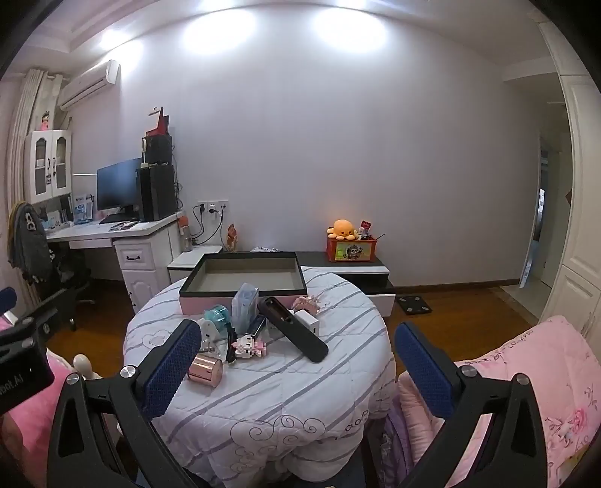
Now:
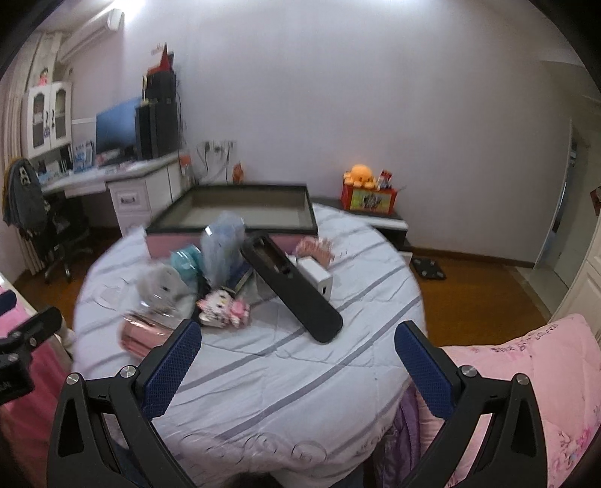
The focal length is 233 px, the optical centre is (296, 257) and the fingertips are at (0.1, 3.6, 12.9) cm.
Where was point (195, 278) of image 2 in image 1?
[224, 327]
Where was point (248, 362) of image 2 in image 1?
[270, 376]
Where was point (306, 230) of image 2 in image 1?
[299, 290]
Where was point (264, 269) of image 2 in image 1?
[275, 319]
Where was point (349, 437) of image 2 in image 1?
[338, 416]
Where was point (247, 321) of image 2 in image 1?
[266, 353]
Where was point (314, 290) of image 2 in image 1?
[308, 330]
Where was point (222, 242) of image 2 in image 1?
[245, 303]
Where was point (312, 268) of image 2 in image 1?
[305, 317]
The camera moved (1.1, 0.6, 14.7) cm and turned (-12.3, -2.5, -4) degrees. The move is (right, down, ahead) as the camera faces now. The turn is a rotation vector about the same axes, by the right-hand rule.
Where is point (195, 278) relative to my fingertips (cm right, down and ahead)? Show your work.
Match in image 1: (224, 327)
Lens distortion: small
With the camera's turn undone = (224, 327) rotated by (12.3, 2.5, 4) degrees = (235, 270)
Parallax in x = 235 − 195 = 40 px
Pixels from centre = 235 − 296 = -61 px
Depth = (focal length × move right − pixels from centre × move ahead) ÷ parallax = (233 × 1.1 − (-61) × 14.7) ÷ 40 = (256.3 − (-896.7)) ÷ 40 = 1153 ÷ 40 = 28.8 cm
Right of the camera ≈ -13.5 cm
Down from the camera ≈ 2.8 cm
Offset = (right, down, depth) − fingertips = (-13.5, 2.8, 28.8) − (0.1, 3.6, 12.9) = (-13.6, -0.8, 15.9) cm
Would the fingertips close on that exact spot? no
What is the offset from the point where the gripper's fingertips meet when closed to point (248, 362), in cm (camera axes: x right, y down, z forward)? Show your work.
Match in image 1: (270, 376)
Lens distortion: too large to triangulate
Depth ≈ 20.5 cm
Right of the camera ≈ -4.6 cm
Down from the camera ≈ 10.1 cm
Offset = (right, down, depth) − fingertips = (-4.6, 10.1, 20.5) − (0.1, 3.6, 12.9) = (-4.7, 6.5, 7.6) cm
Would the fingertips close on that exact spot? no
